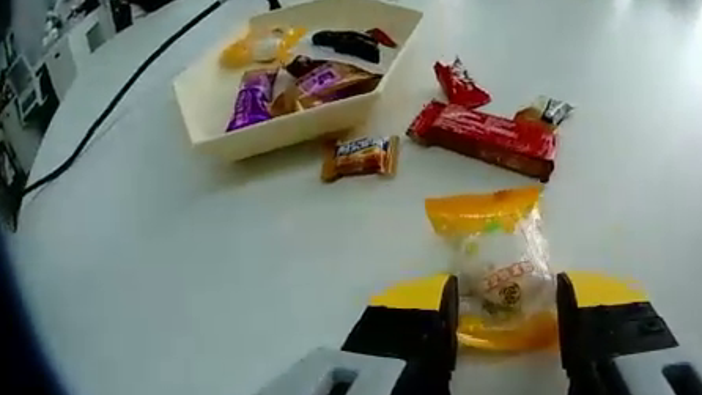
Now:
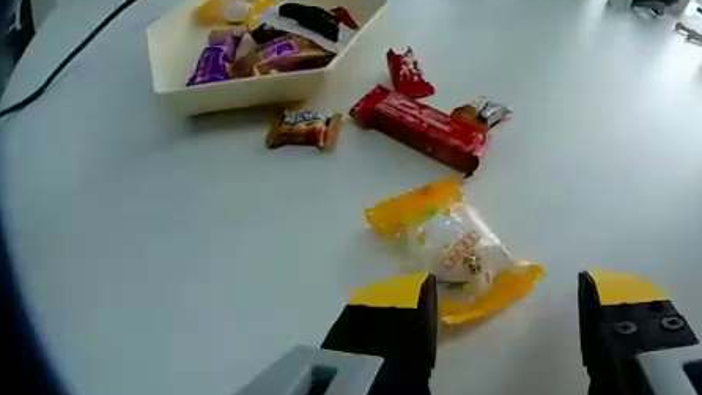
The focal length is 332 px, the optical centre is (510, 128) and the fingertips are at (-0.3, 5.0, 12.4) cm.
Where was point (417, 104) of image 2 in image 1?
[478, 114]
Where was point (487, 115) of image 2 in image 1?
[551, 115]
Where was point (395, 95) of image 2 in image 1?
[452, 108]
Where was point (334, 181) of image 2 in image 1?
[399, 207]
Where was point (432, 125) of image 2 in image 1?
[496, 133]
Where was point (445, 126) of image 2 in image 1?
[511, 132]
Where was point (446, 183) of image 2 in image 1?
[522, 193]
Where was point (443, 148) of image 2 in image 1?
[512, 156]
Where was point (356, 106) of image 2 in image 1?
[412, 125]
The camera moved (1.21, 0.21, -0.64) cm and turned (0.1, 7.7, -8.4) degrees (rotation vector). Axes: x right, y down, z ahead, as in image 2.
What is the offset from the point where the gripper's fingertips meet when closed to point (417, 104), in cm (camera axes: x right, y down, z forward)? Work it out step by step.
Same point in image 1: (478, 114)
Lens distortion: too large to triangulate
Depth by eye ≈ 19.5 cm
Right of the camera = (x - centre x) × depth / focal length = (417 - 510) × 19.5 / 332 = -5.5 cm
Down from the camera = (y - centre y) × depth / focal length = (104 - 128) × 19.5 / 332 = -1.4 cm
From the fingertips = (right, down, depth) - fingertips = (-5.5, -1.4, 19.5) - (-0.3, 5.0, 12.4) = (-5.2, -6.4, 7.1) cm
Would closing now pinch that exact spot? no
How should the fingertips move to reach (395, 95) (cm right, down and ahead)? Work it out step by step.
Same point in image 1: (452, 108)
Lens distortion: too large to triangulate
Depth by eye ≈ 19.6 cm
Right of the camera ≈ -7.1 cm
Down from the camera ≈ -2.0 cm
From the fingertips = (right, down, depth) - fingertips = (-7.1, -2.0, 19.6) - (-0.3, 5.0, 12.4) = (-6.8, -7.0, 7.2) cm
Would closing now pinch that exact spot? no
